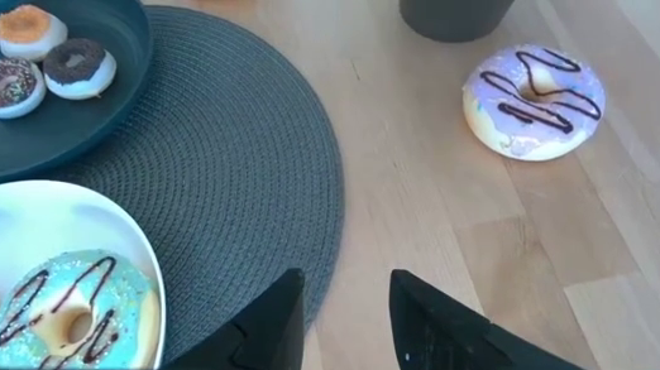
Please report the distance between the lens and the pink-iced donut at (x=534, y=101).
25.6 cm
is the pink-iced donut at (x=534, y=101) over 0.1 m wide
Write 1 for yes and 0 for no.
0
